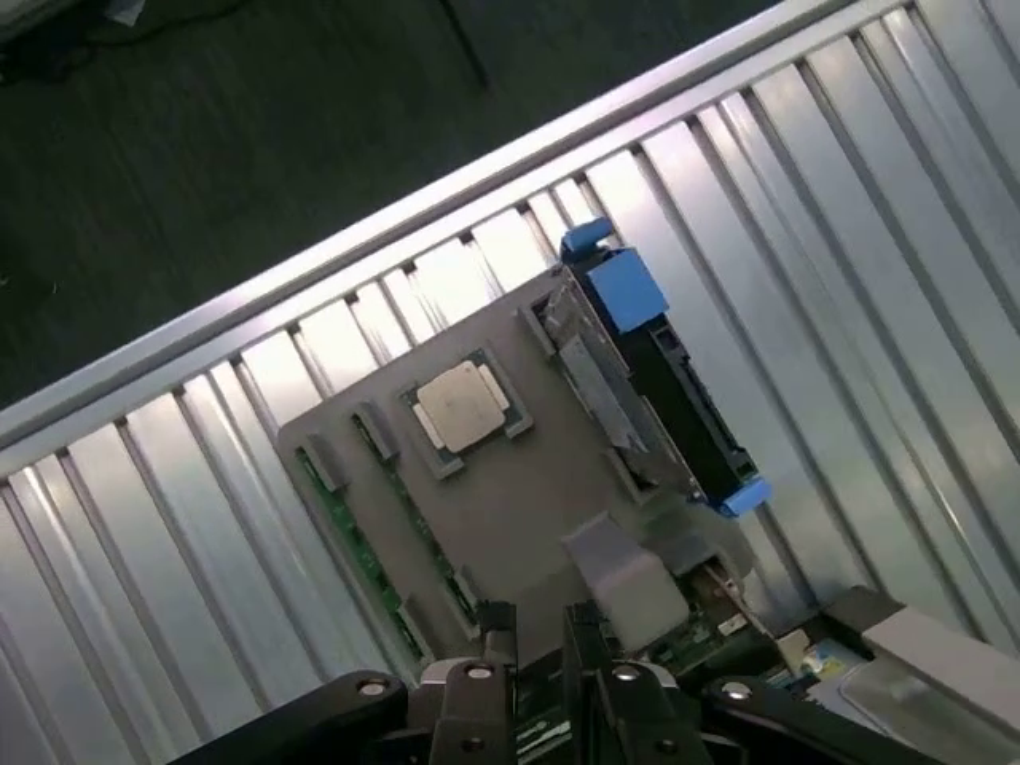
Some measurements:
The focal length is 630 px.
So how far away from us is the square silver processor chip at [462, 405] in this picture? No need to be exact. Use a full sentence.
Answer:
The square silver processor chip at [462, 405] sits 14 inches from the camera.
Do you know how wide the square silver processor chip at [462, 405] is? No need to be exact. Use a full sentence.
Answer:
The real-world width of the square silver processor chip at [462, 405] is close to 2 inches.
